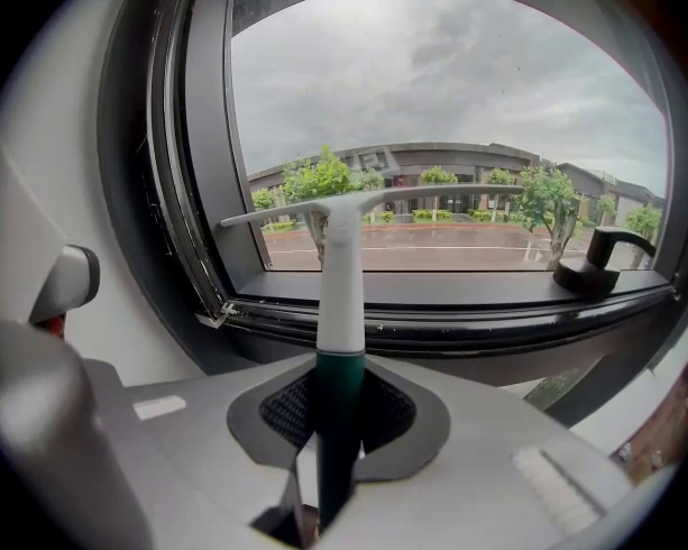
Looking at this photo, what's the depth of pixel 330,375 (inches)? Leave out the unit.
3.1
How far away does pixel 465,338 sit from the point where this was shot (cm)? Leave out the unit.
9.6
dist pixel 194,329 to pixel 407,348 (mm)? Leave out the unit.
227
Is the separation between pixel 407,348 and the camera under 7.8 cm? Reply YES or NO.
NO
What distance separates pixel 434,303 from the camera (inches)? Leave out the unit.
4.5
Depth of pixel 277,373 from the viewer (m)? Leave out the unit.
0.073
